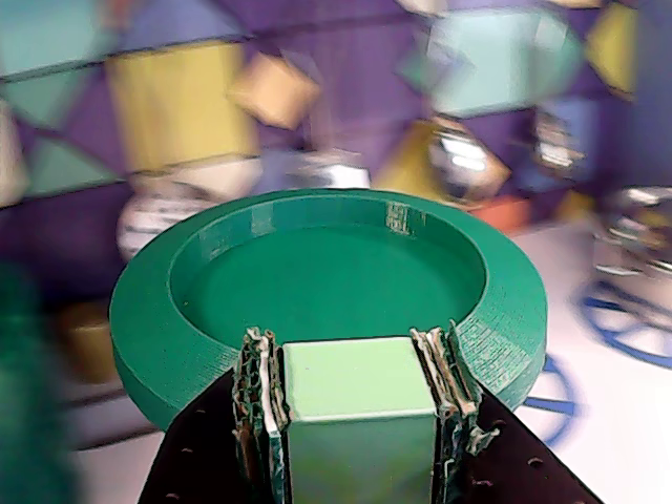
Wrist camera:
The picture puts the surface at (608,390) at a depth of 29.9 centimetres.
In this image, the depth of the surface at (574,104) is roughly 43.0 centimetres.
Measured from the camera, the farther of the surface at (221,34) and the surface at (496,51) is the surface at (496,51).
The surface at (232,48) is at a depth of 32.8 centimetres.
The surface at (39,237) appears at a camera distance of 32.1 centimetres.
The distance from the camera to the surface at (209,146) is 34.1 centimetres.
